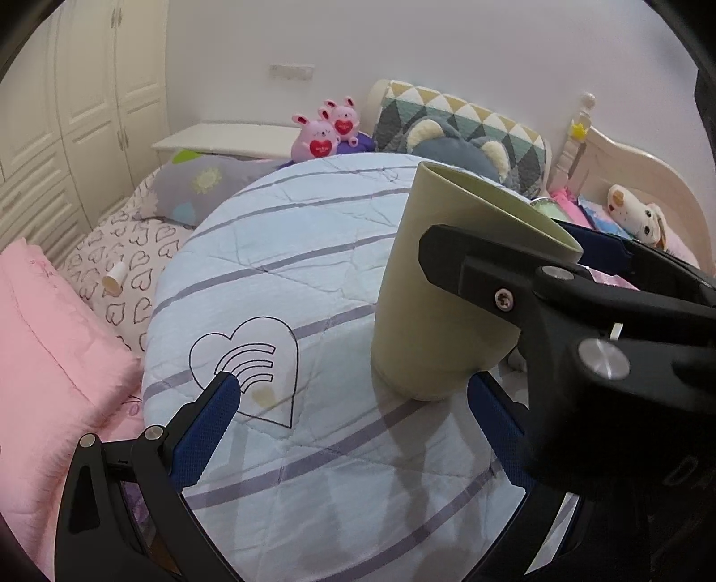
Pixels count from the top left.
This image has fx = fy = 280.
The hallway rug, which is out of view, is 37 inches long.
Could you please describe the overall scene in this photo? The photo shows a bedroom seen from a black gripper, with a pale green cup-like container near its jaws on a light blue quilted surface with darker stripes. Pink bedding and a heart-patterned sheet are on the left, in front of white cabinets. Plush toys, cushions and a pale headboard can be seen towards the back.
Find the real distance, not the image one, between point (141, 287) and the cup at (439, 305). approx. 0.858 metres
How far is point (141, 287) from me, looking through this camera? approx. 0.645 metres
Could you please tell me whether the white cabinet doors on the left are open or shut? They are shut.
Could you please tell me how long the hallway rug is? 37 inches
